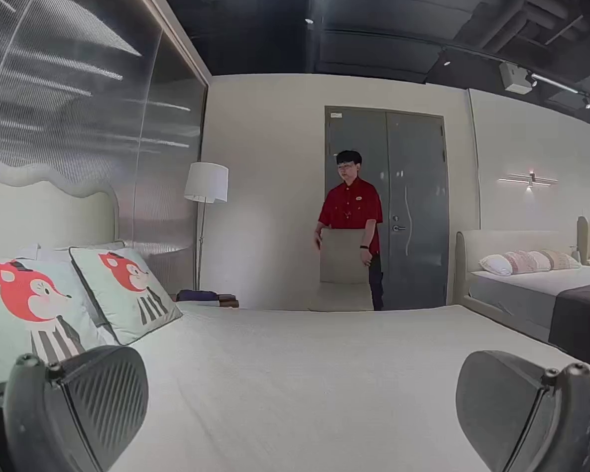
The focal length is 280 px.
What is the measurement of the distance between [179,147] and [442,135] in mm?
2883

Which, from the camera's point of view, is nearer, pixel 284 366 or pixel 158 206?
pixel 284 366

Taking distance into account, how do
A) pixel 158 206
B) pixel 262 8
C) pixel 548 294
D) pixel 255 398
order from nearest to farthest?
pixel 255 398, pixel 548 294, pixel 158 206, pixel 262 8

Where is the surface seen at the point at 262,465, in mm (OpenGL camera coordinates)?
(-57, -389, -378)

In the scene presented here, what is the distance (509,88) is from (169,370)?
15.023 feet

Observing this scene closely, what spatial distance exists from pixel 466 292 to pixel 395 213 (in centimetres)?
118.0

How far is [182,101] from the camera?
2410mm

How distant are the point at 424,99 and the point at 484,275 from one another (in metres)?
2.121

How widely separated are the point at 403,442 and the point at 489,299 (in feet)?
8.031

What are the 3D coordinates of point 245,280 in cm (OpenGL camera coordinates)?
(-52.2, -47.5, -296.5)

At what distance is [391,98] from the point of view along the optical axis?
2920 mm

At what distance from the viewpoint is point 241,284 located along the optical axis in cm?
296.6

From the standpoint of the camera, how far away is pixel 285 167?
296.2 cm

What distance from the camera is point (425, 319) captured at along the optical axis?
1.199 meters

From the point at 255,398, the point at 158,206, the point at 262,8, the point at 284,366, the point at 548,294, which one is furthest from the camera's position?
the point at 262,8

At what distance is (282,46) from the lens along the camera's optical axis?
2.909 meters

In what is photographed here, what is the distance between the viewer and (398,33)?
6.879 ft

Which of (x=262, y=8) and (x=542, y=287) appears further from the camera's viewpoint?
(x=262, y=8)

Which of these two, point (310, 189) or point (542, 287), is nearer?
point (542, 287)

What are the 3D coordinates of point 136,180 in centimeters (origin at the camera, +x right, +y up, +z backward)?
(-111.9, 37.7, -177.6)

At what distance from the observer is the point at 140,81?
5.399ft

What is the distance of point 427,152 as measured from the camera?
291.5 centimetres

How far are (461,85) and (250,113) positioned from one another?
106.09 inches
